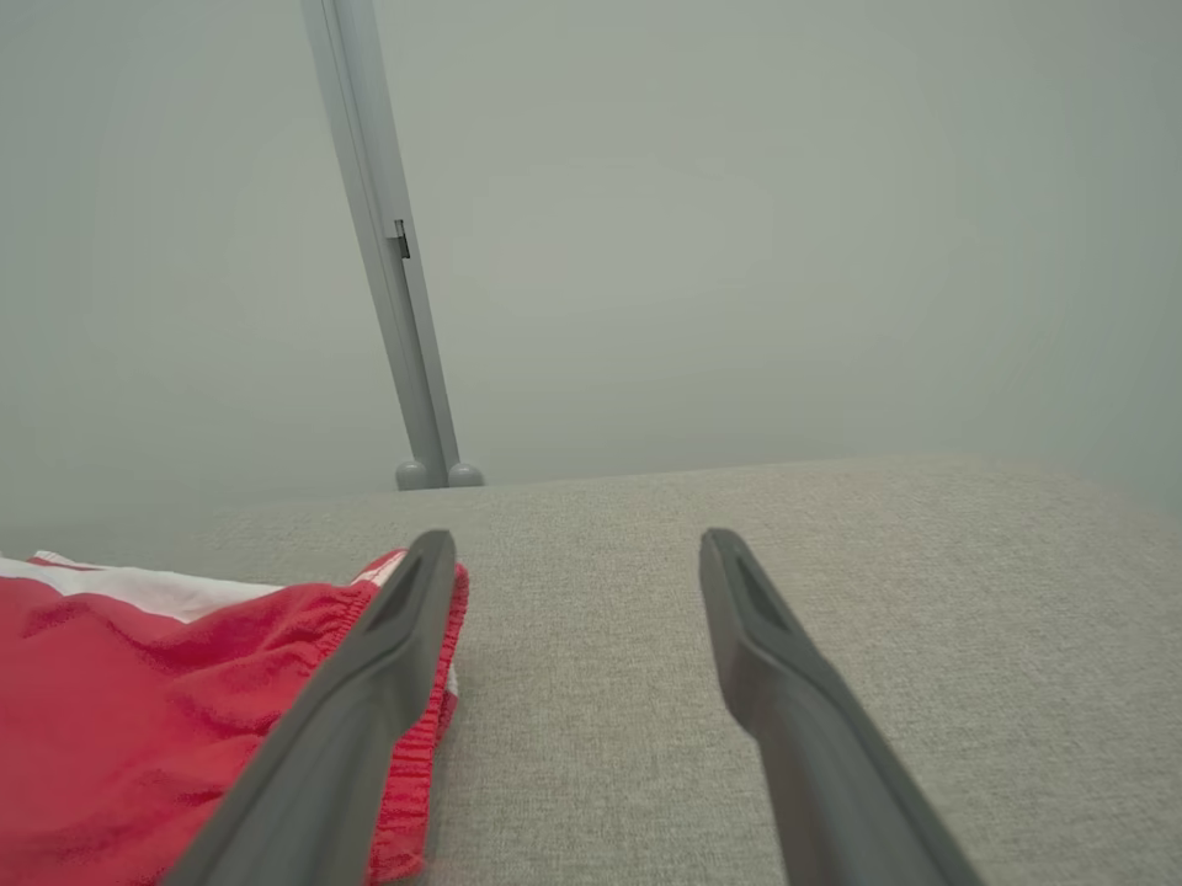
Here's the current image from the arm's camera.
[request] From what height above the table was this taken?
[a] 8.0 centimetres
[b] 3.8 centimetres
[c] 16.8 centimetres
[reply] [c] 16.8 centimetres
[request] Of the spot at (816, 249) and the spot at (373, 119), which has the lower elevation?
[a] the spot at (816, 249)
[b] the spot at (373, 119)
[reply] [a] the spot at (816, 249)
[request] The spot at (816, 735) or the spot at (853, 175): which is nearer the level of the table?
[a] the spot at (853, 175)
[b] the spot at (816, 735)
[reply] [b] the spot at (816, 735)
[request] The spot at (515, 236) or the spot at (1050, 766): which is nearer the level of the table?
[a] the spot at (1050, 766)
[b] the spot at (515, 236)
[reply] [a] the spot at (1050, 766)
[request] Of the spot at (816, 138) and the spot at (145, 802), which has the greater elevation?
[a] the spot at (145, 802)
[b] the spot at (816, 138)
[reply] [b] the spot at (816, 138)
